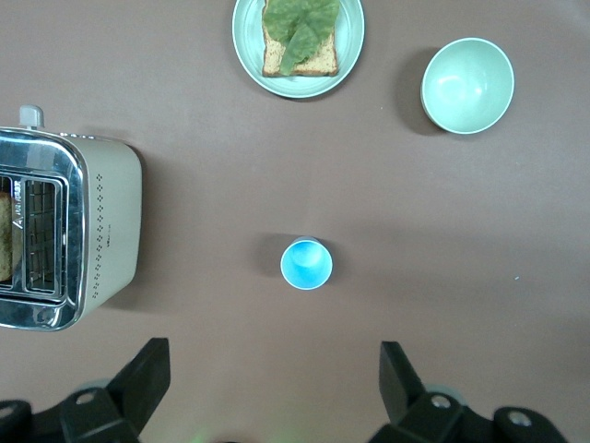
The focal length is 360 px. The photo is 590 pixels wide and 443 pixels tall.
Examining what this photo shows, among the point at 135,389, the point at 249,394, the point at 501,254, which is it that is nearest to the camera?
the point at 135,389

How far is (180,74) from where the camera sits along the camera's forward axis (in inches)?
22.36

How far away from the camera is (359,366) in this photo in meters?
0.66

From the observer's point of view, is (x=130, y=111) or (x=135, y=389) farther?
(x=130, y=111)

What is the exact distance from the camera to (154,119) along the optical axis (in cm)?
58.0

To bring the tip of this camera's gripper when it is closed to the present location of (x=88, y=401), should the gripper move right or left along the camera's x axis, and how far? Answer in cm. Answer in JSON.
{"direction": "left", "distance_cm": 5.1}

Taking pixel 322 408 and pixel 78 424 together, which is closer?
pixel 78 424

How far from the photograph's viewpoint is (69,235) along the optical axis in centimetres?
43.4

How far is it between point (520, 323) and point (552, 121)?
1.166ft

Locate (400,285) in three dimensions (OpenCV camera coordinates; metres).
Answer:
(0.182, 0.106, 0.632)

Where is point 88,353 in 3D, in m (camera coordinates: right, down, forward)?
(-0.385, 0.236, 0.653)

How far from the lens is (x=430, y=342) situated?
2.136 feet

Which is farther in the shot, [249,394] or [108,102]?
[249,394]

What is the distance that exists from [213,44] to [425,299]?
0.56 meters

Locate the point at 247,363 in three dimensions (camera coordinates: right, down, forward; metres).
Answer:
(-0.093, 0.254, 0.657)

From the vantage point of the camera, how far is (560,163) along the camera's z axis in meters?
0.59

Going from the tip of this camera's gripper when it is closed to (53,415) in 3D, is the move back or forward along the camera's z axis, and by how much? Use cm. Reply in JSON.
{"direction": "back", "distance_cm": 6.1}

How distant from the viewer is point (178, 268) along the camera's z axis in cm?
62.5

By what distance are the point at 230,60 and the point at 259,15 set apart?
0.261 ft

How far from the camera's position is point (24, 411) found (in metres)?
0.10

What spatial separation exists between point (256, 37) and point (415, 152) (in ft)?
1.02

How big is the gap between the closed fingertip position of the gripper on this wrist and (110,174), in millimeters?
419

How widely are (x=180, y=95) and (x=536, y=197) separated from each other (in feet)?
2.04

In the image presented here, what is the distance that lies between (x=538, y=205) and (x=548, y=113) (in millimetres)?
152

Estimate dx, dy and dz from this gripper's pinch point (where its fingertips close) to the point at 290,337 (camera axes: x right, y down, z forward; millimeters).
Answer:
(-2, 141, 484)

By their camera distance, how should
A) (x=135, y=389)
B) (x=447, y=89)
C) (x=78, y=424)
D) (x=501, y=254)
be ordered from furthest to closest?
(x=501, y=254)
(x=447, y=89)
(x=135, y=389)
(x=78, y=424)

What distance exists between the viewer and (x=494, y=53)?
0.53 m
